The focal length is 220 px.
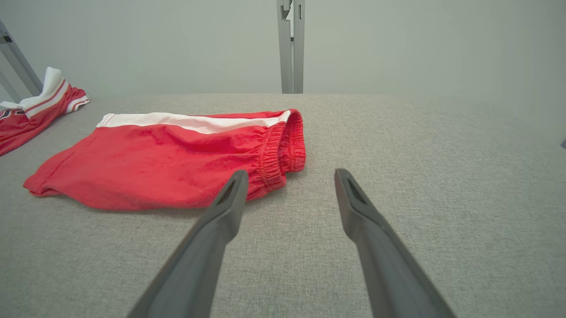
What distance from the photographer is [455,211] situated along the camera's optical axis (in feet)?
0.693

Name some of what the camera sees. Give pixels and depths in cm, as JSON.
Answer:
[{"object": "waistband", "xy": [283, 149], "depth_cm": 23.2}]

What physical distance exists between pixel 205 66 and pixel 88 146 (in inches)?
20.99

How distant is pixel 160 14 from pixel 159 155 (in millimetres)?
625

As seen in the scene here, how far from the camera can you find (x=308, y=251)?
18.7cm

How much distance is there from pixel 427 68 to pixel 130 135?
0.795 metres

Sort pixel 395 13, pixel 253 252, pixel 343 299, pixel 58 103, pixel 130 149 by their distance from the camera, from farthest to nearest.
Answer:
pixel 395 13 > pixel 58 103 > pixel 130 149 > pixel 253 252 > pixel 343 299

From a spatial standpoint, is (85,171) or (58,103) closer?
(85,171)

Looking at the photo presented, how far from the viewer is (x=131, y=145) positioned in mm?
282

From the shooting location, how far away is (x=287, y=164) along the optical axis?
22.8cm

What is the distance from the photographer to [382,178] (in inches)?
9.66

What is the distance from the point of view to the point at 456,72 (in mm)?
660

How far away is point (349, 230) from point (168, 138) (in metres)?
0.263

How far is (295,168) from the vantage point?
23.7 cm

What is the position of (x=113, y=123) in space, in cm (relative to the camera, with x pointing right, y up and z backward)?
(-26.4, 5.5, -33.4)

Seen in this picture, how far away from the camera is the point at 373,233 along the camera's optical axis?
0.075 metres

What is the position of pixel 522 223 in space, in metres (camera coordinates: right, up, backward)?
(0.232, -0.063, -0.199)

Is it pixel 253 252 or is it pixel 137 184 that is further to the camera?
pixel 137 184
